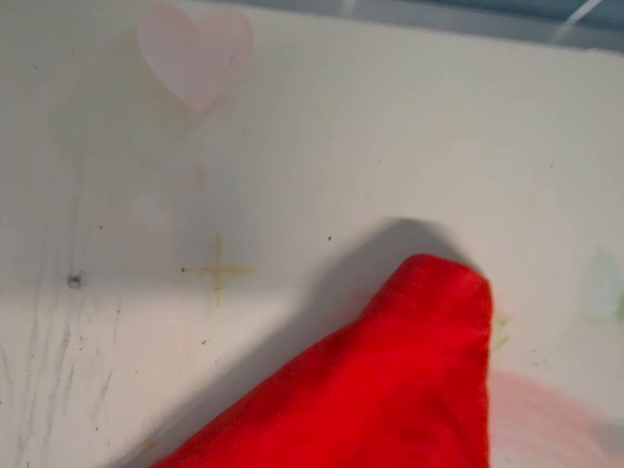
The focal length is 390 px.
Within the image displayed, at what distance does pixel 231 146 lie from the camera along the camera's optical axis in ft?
0.583

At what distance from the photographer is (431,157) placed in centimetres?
19.7

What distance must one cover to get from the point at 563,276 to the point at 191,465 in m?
0.191

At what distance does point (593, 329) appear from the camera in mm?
198

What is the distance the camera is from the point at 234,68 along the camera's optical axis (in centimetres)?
18.5

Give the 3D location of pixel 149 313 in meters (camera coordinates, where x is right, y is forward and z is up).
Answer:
(-0.071, 0.158, -0.032)

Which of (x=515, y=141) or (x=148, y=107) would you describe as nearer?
(x=148, y=107)

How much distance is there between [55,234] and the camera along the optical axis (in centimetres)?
15.5

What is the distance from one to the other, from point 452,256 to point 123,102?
16.5 cm

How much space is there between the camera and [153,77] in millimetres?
177

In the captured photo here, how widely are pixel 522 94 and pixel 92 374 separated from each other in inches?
9.37

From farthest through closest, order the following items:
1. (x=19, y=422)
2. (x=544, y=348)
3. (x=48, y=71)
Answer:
(x=544, y=348) > (x=48, y=71) > (x=19, y=422)

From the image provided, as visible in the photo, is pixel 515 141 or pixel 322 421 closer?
pixel 322 421

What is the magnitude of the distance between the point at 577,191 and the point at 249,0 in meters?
0.182

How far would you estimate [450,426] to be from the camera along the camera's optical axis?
17.5 cm

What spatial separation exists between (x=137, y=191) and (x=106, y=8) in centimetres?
8.0

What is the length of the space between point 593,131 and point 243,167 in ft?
0.580

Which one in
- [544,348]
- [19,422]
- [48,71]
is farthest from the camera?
[544,348]

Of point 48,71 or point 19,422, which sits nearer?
point 19,422

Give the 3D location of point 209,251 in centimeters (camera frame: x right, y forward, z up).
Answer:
(-4.6, 16.7, -0.8)

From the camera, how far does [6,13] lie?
6.61 inches

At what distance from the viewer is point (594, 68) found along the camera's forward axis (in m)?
0.225

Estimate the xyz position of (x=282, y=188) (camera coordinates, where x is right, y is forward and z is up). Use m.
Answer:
(-0.015, 0.179, 0.018)
